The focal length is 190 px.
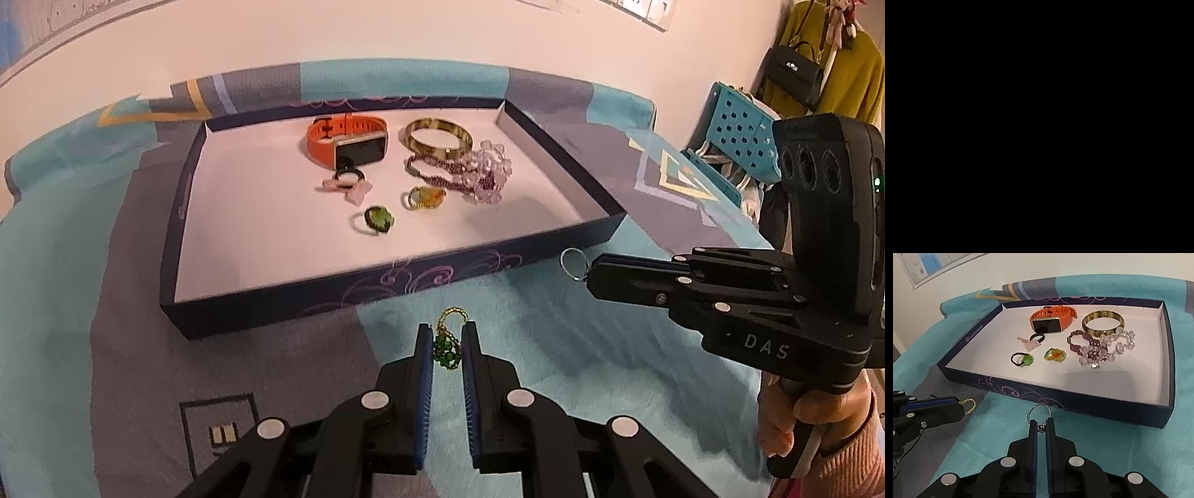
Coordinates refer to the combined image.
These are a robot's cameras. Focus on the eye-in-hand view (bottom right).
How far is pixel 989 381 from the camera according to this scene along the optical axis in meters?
0.203

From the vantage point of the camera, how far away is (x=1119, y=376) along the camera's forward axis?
18.9 centimetres

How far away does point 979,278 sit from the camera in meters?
0.446

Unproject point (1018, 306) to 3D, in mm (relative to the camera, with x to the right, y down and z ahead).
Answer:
(-47, -132, 347)

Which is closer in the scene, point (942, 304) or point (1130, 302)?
point (1130, 302)

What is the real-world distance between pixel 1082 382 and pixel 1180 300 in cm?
24.9

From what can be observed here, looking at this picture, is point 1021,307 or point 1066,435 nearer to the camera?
point 1066,435

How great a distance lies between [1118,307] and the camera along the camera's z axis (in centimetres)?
26.0

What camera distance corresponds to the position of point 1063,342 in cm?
25.5

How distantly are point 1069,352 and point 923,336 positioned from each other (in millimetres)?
473

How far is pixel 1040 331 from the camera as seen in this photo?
279mm

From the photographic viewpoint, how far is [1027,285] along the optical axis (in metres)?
0.386

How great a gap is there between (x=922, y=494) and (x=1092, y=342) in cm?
23.0

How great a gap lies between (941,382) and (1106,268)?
1.161 feet

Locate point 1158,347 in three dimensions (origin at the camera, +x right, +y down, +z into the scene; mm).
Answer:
(141, -35, 202)

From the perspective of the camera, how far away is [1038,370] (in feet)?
0.751

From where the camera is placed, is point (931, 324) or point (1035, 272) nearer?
point (1035, 272)
